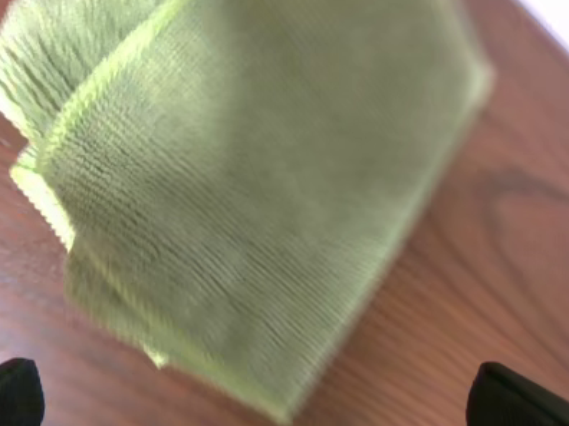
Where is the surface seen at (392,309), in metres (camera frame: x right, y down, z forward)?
(0.054, 0.048, 0.237)

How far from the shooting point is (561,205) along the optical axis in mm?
284

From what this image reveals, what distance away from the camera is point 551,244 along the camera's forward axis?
28.1 cm

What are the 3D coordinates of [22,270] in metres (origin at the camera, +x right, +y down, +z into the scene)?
(-0.100, 0.022, 0.169)

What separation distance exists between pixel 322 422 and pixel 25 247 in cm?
15.4

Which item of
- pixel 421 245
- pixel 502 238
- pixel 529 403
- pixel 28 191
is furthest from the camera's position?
pixel 502 238

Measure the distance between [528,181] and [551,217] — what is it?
0.03 metres

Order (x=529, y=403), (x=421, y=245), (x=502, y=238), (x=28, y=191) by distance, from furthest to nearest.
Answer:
(x=502, y=238) → (x=421, y=245) → (x=28, y=191) → (x=529, y=403)

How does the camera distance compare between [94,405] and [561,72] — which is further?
[561,72]

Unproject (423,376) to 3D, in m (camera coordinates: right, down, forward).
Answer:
(0.071, 0.085, 0.245)

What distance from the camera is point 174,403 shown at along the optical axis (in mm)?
193

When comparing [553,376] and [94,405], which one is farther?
[553,376]

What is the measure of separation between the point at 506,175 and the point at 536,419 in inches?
8.44

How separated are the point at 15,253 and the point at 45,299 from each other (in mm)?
21

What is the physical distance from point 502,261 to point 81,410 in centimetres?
22.5

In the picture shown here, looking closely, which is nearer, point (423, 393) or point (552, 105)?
point (423, 393)

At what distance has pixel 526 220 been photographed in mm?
273

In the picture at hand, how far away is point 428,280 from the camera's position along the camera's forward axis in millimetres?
246

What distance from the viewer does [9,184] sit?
0.17 m

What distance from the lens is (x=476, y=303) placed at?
0.26 meters

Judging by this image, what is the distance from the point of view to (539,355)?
0.28 metres

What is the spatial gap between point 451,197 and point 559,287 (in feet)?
0.32

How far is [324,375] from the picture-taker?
222mm
